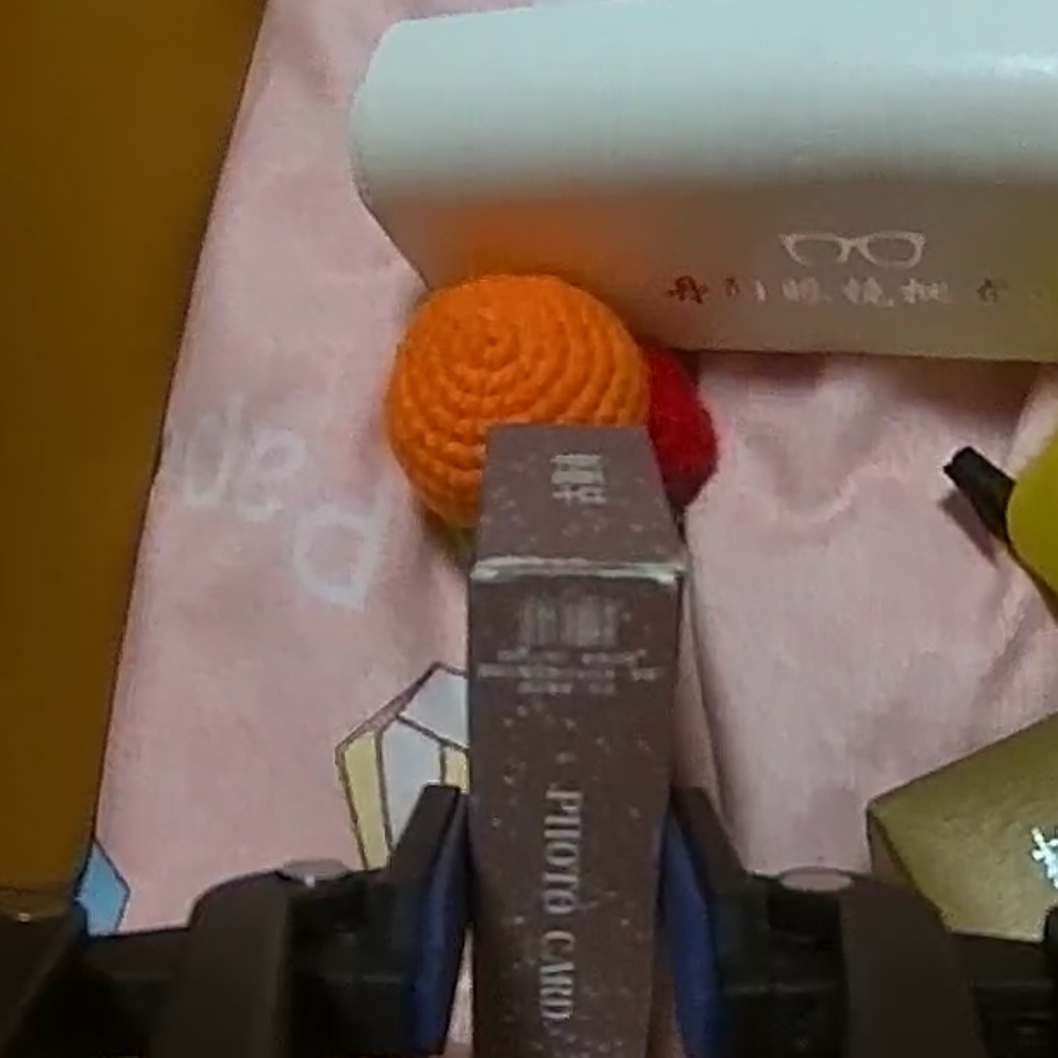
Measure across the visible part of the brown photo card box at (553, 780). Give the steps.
Real size ≈ 2.0 cm
Opposite edges: (468, 780), (672, 780)
Apparent size = 672 − 468 = 204 px
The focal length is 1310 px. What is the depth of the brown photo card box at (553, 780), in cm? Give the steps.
Distance = focal length × real size ÷ apparent size = 1310 × 2.0 ÷ 204 = 12.8 cm
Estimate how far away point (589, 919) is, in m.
0.13
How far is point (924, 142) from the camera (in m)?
0.17
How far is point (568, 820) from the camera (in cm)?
12.6
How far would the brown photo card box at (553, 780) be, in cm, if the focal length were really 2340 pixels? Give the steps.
Distance = focal length × real size ÷ apparent size = 2340 × 2.0 ÷ 204 = 22.9 cm
